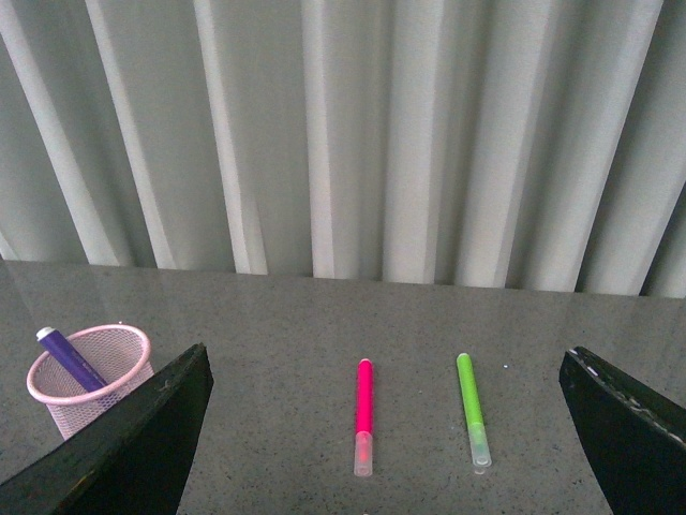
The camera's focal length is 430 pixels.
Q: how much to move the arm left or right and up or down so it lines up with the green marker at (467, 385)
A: Right 119 millimetres, down 258 millimetres.
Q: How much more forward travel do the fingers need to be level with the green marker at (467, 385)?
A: 239 millimetres.
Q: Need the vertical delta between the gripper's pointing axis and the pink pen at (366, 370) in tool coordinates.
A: Down 258 millimetres.
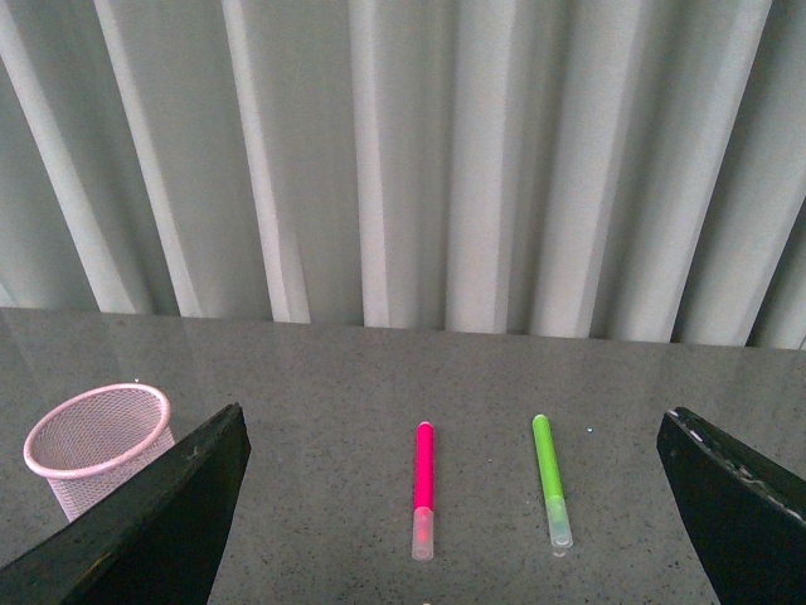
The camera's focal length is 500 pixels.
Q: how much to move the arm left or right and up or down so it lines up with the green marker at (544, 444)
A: Right 117 millimetres, down 259 millimetres.
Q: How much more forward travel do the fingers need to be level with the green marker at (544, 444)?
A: 251 millimetres.
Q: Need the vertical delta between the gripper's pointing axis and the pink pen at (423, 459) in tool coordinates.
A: Down 259 millimetres.
